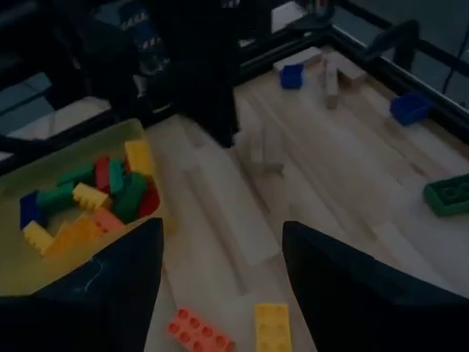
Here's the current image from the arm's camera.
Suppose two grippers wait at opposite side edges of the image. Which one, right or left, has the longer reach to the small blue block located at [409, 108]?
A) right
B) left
B) left
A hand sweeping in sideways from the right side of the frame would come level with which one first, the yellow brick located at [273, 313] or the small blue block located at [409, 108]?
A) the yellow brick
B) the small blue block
B) the small blue block
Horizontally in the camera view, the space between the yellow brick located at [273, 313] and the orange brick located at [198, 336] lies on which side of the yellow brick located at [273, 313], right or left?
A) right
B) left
B) left
